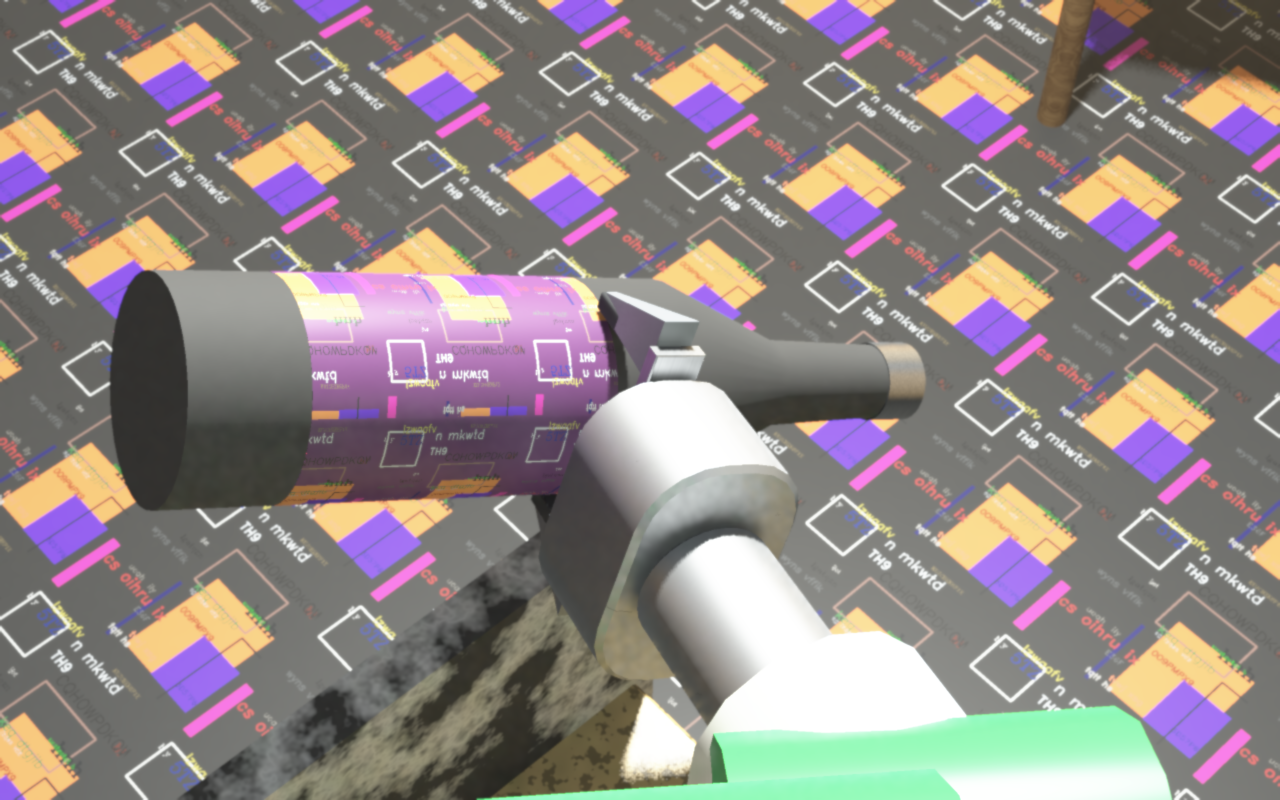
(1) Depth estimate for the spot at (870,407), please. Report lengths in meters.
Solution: 0.80
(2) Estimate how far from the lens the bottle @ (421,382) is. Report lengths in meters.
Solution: 0.67
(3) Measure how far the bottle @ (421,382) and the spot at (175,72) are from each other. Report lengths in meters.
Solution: 1.44
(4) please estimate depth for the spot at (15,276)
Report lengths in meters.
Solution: 1.88
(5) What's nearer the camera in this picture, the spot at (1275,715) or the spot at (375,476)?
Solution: spot at (375,476)
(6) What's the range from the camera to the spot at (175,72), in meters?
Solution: 2.03
